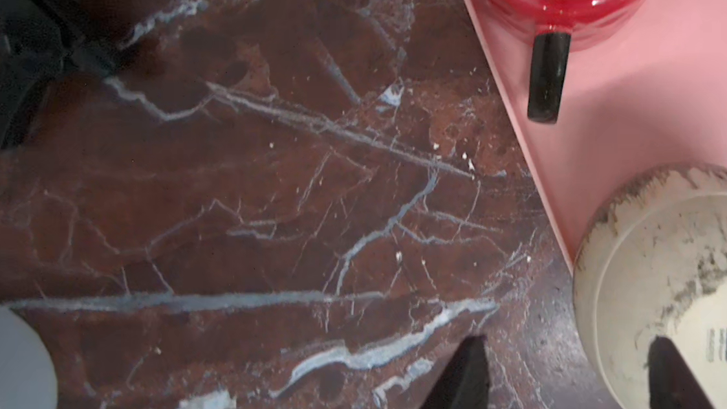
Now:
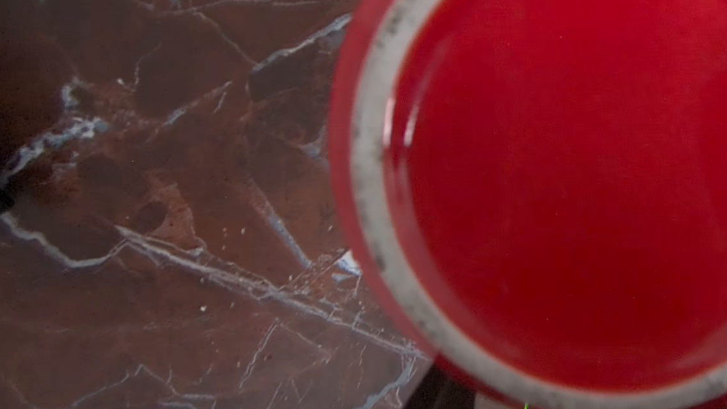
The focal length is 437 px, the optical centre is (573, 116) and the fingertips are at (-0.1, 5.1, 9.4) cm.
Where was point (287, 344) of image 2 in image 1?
[338, 168]
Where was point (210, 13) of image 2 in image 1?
out of view
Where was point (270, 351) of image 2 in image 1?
[324, 175]
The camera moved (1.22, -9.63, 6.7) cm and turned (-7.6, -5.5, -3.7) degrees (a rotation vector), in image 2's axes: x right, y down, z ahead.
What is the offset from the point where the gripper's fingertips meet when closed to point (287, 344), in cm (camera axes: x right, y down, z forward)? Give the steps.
In image 1: (338, 168)
Lens distortion: small
Corrected for the turn = (338, 168) rotated by (7.6, 5.5, 3.7) degrees = (390, 96)
Parallax in y = 96 - 344 = -248 px
Pixels from centre = 96 - 116 = -20 px
Depth = (focal length * move down - pixels from centre * move ahead) / parallax = (437 * (-9.63) - (-20) * 6.7) / (-248) = (-4208.31 - (-134)) / (-248) = -4074.31 / (-248) = 16.4 cm
Right of the camera ~ -10.8 cm
Down from the camera ~ 8.1 cm
Offset = (right, down, depth) - fingertips = (-10.8, 8.1, 16.4) - (-0.1, 5.1, 9.4) = (-10.7, 3.0, 7.0) cm
Would the fingertips close on that exact spot? no
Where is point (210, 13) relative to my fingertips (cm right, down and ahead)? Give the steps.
In image 1: out of view, so can't triangulate
Depth by eye ~ 14.9 cm
Right of the camera ~ -12.4 cm
Down from the camera ~ -3.3 cm
Offset = (right, down, depth) - fingertips = (-12.4, -3.3, 14.9) - (-0.1, 5.1, 9.4) = (-12.3, -8.4, 5.5) cm
Would the fingertips close on that exact spot? no
